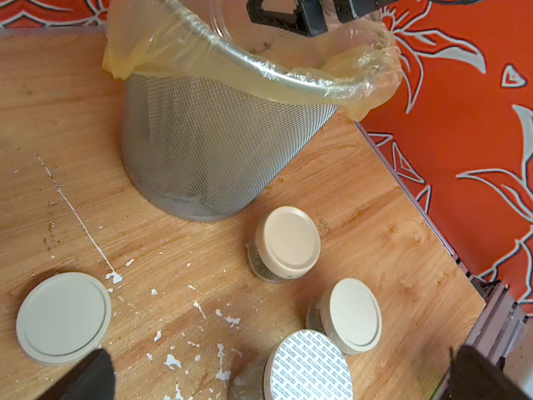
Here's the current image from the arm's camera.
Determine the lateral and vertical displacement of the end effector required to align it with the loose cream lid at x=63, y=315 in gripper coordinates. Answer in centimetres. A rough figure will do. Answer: 21 to the left / 18 down
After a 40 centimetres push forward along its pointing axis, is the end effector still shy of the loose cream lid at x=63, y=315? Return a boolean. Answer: false
